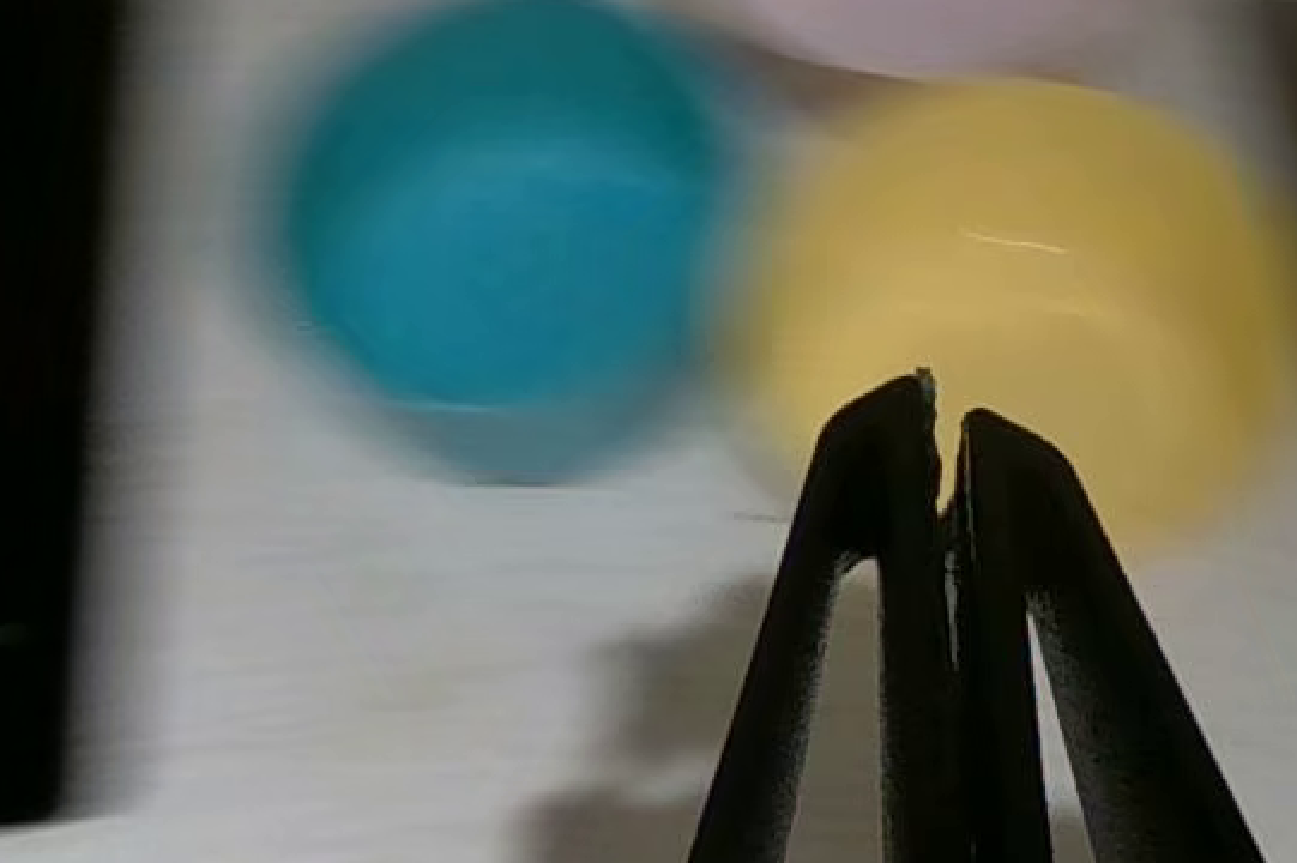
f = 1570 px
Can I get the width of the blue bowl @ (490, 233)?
11.7 cm
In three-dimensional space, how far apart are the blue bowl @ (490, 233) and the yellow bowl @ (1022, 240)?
13.8 cm
